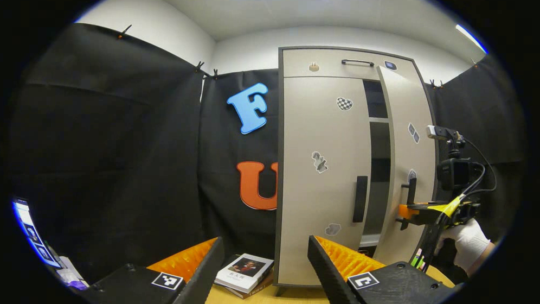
**Question:** Work out whether the surface at (357, 228) or the surface at (237, 237) is the more distant one.
**Answer:** surface at (237, 237)

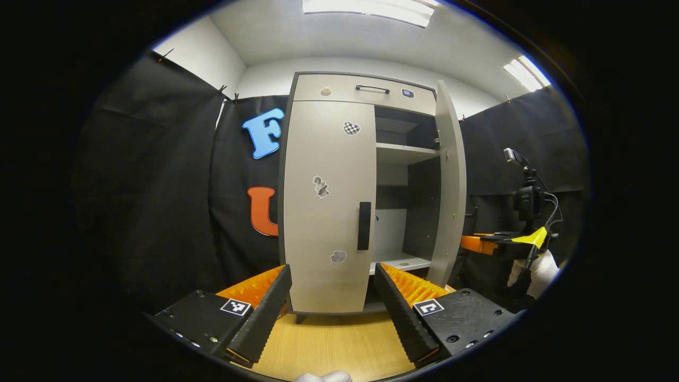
**Question:** Work out whether the shelves seen at (406, 154) or the black handle seen at (364, 225) is the more distant one.
**Answer:** shelves

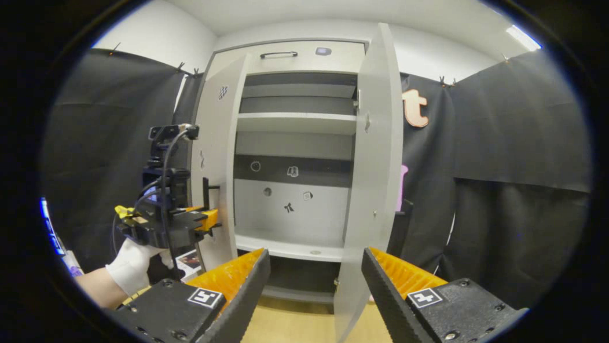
**Question:** Work out whether the back panel seen at (290, 199) or the surface at (386, 215) is the more distant one.
**Answer:** back panel seen at (290, 199)

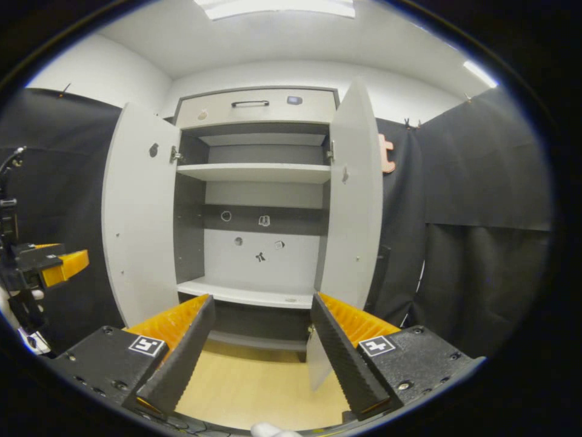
**Question:** Work out whether the surface at (155, 326) or the surface at (268, 110) is the more distant one.
**Answer:** surface at (268, 110)

